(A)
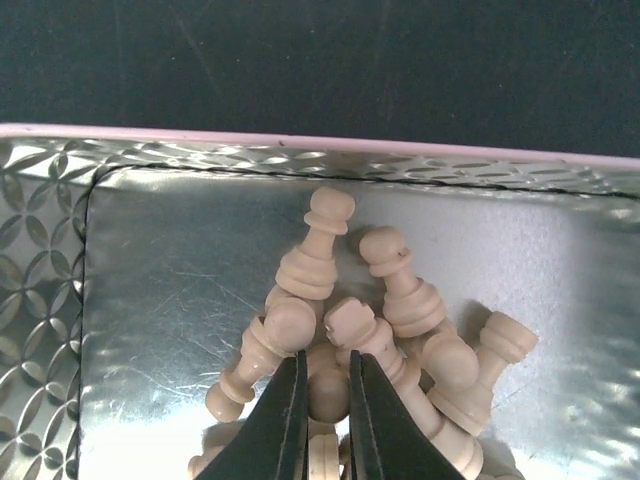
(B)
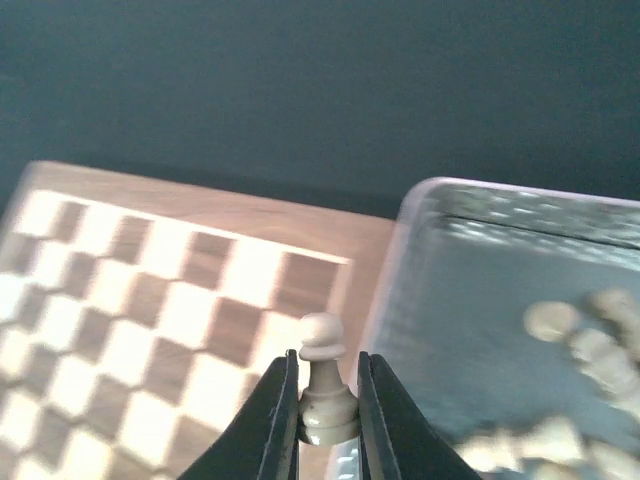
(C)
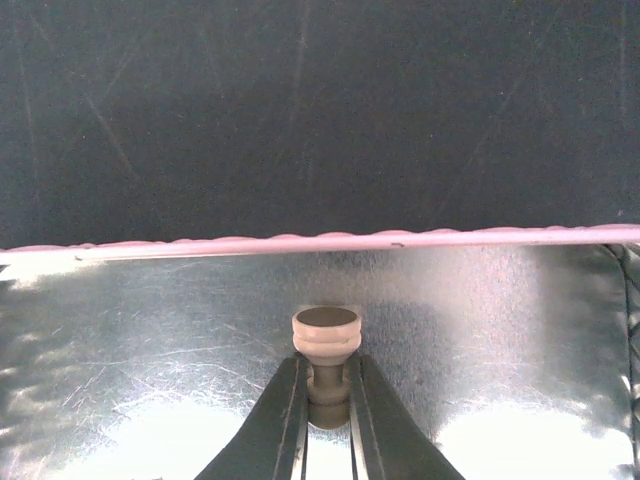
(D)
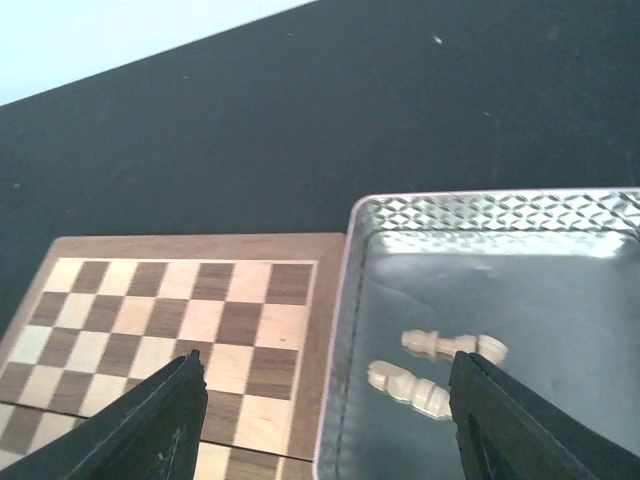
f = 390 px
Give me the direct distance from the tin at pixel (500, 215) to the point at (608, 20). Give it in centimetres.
Approx. 22.8 centimeters
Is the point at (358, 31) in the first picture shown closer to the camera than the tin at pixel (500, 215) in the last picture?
Yes
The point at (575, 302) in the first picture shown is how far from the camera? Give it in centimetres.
Approx. 11.3 centimeters
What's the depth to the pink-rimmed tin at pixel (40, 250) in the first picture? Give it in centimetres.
Approx. 9.5 centimeters
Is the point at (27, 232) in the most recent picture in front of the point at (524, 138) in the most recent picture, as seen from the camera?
No
